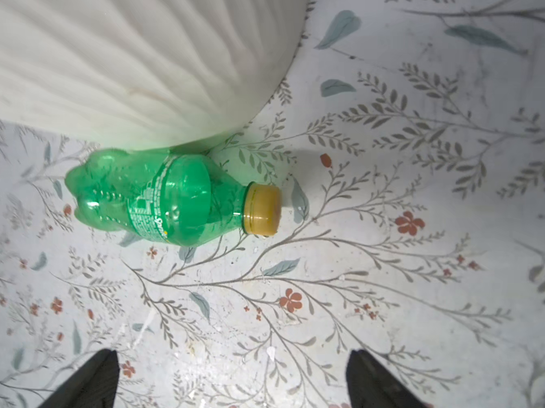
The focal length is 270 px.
Q1. To pick up the yellow cap seen at (264, 196), how wide is it across (centimeters)? Format: JSON
A1. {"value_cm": 2.3}

Q2. Give me the depth of the bottle. I need it in centimeters. Format: JSON
A2. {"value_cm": 16.9}

Q3. What's the z-distance of the yellow cap seen at (264, 196) from the camera (centimeters)? Format: JSON
A3. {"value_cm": 16.3}

